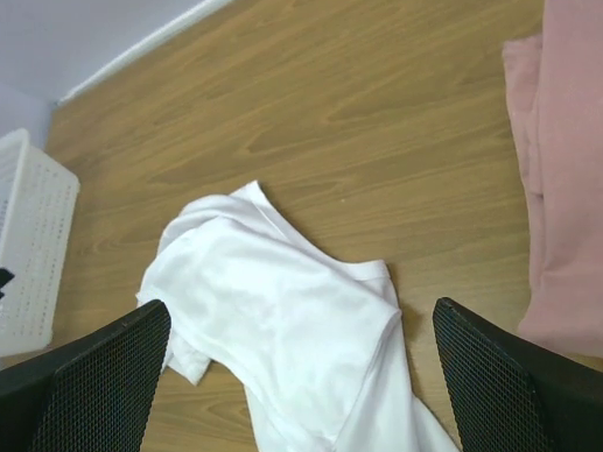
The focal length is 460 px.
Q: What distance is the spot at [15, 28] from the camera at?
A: It's about 0.764 m away.
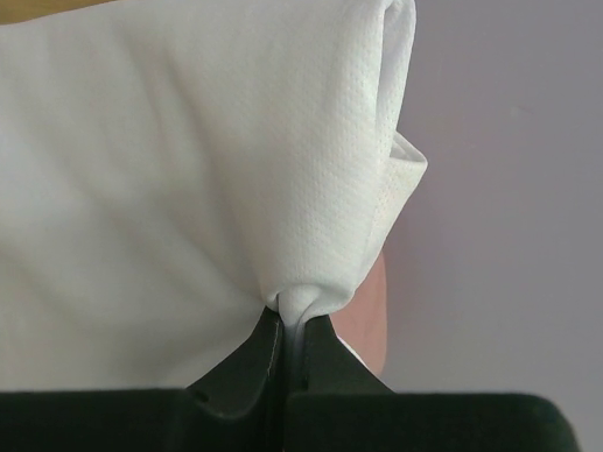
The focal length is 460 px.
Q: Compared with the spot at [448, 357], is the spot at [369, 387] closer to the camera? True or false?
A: True
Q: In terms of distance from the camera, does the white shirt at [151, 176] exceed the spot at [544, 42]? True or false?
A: False
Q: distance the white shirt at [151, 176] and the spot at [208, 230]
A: I'd say 0.029 m.
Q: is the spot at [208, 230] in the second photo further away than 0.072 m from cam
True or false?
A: True
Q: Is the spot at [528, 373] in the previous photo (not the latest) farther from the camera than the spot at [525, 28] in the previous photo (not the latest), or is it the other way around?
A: That's the spot at [525, 28] in the previous photo (not the latest).
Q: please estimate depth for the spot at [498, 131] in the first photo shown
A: About 0.348 m from the camera.
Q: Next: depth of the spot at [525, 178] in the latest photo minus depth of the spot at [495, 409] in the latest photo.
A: By about 0.336 m.
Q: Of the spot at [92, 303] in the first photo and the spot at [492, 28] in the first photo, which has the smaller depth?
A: the spot at [492, 28] in the first photo
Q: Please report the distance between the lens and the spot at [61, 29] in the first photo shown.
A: I'd estimate 0.761 m.
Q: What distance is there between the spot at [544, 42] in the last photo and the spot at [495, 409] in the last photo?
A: About 0.390 m, straight-line.
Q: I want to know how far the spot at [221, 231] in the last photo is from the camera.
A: Around 0.159 m.
